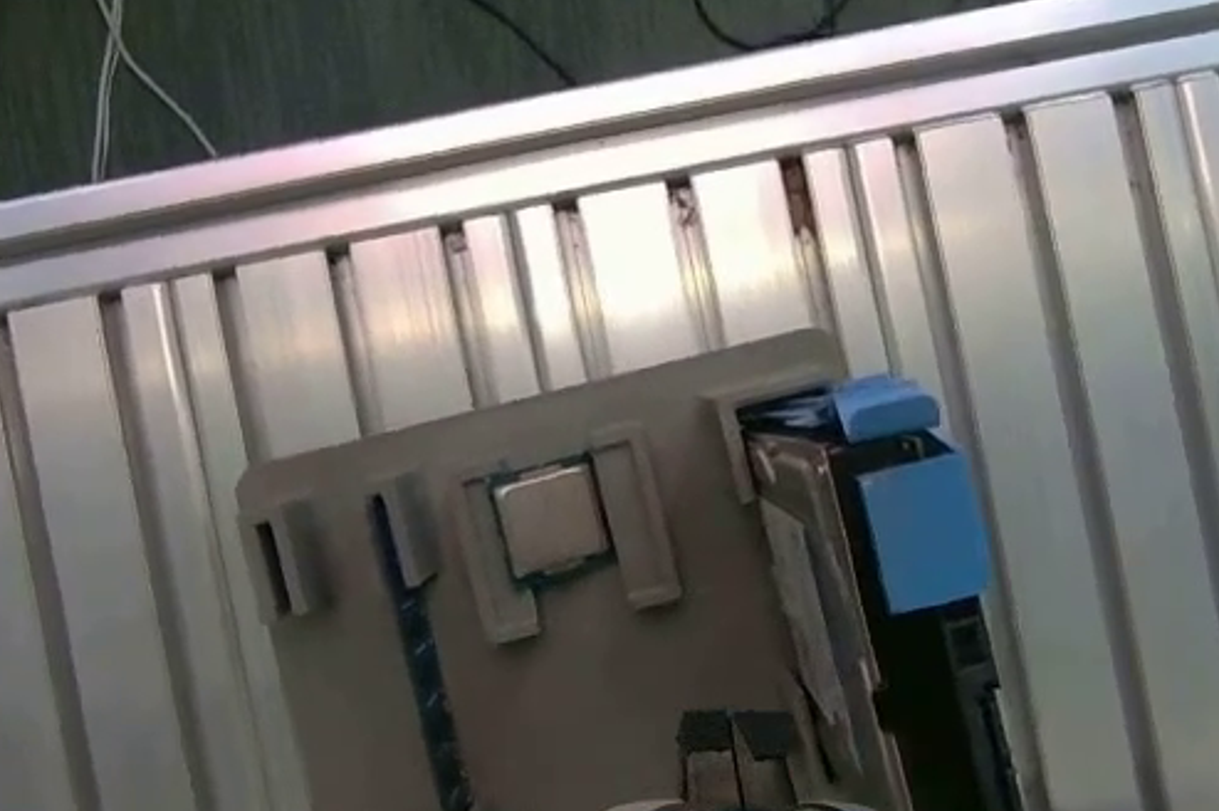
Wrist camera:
### Would a ruler show the processor chip located at column 547, row 515 as wider than 60 mm? (yes/no)
no

### What distance is the disk located at column 866, row 589 from the camera at in millimetres?
182

### Checking: how far is the grey holder located at column 602, row 715 from my camera right now in millimetres?
326

### Compare the blue rail located at column 911, row 515 with the processor chip located at column 547, row 515: which one is closer to the camera?
blue rail

